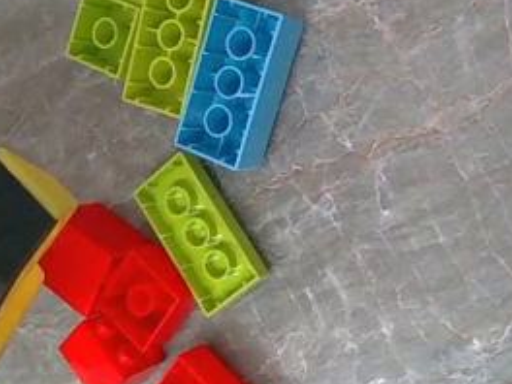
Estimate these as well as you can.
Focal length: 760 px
Question: Sweeping your eyes across the image from right to left, which do you reach first, the on-edge studded lime brick at pixel (194, 224) or the lime green brick at pixel (105, 28)?
A. the on-edge studded lime brick B. the lime green brick
Answer: A.

Question: Which of the two gets the larger horizontal pixel coordinate, the lime green brick at pixel (105, 28) or the light blue lego at pixel (251, 43)?
A. the light blue lego B. the lime green brick
Answer: A.

